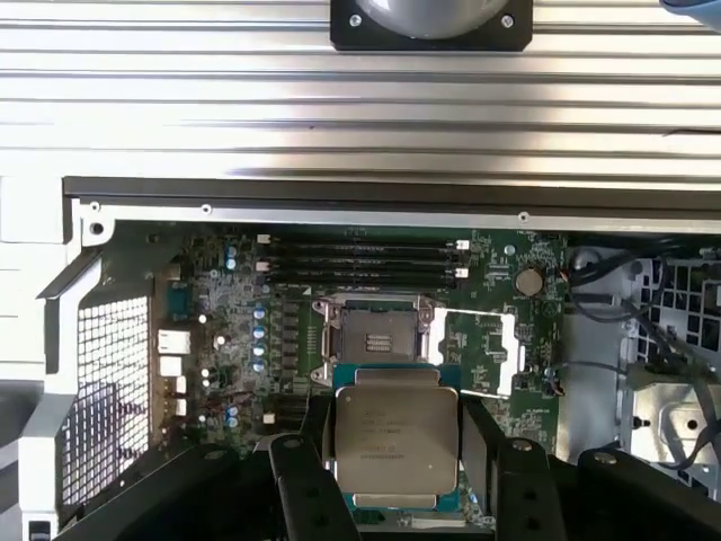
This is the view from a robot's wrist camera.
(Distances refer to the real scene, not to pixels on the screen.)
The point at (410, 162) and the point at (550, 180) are 6.0 centimeters apart.
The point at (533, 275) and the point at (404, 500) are 23.0 centimeters apart.
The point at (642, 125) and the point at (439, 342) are 19.8 centimeters apart.
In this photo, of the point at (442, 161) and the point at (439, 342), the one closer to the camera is the point at (442, 161).
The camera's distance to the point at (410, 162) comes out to 19.2 centimeters.
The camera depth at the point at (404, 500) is 15.6 centimeters.
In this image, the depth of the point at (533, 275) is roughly 33.8 centimeters.
